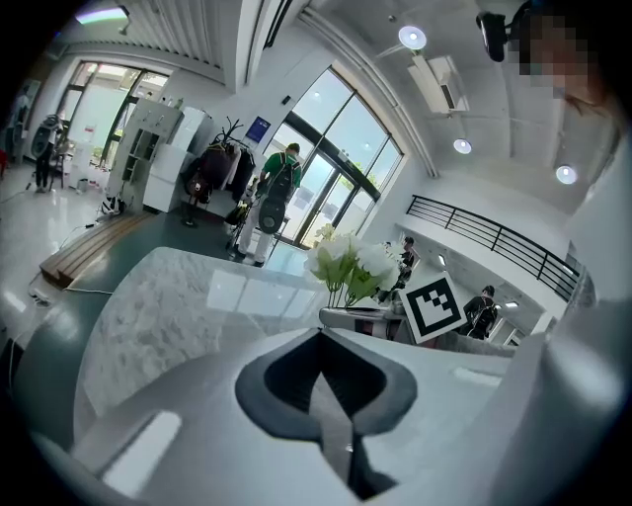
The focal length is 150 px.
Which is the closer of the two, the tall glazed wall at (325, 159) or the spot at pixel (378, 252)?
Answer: Looks like the spot at pixel (378, 252).
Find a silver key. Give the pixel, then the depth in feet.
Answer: The camera can't see the silver key from here.
